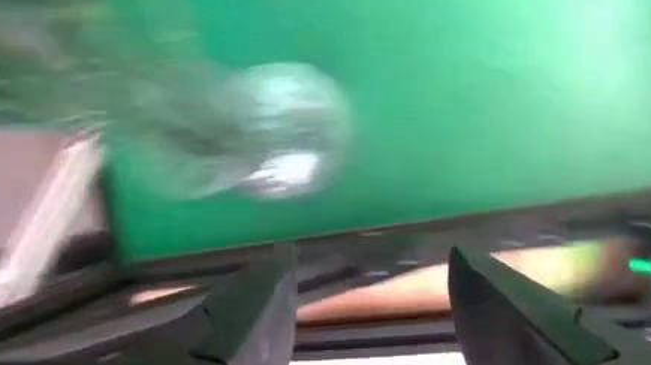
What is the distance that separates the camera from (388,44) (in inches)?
11.05

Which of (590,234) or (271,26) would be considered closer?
(590,234)

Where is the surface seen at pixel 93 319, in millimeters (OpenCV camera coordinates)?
(-137, 81, 285)

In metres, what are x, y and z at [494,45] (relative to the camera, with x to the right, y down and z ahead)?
(0.093, -0.075, 0.263)

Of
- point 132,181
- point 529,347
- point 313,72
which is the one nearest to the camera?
point 529,347

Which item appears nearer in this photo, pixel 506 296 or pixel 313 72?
pixel 506 296

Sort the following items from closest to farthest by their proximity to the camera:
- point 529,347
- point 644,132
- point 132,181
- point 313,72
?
point 529,347
point 644,132
point 313,72
point 132,181

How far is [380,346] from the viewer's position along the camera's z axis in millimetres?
282

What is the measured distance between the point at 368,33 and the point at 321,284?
0.150m

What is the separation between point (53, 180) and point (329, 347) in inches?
8.15

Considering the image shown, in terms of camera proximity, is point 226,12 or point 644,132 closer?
point 644,132

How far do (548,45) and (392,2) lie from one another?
8.9 cm

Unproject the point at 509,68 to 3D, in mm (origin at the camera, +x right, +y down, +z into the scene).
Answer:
(100, -62, 261)

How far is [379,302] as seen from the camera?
296 millimetres

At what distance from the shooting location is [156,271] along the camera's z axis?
331 mm

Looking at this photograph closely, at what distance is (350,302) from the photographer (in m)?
0.301

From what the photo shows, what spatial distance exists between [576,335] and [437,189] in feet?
0.708

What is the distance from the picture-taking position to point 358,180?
0.956ft

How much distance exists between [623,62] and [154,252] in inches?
12.23

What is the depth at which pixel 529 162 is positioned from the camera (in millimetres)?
261

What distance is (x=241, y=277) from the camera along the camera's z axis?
0.279 ft

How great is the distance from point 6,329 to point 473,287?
9.89 inches

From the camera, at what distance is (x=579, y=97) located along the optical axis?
0.251 metres
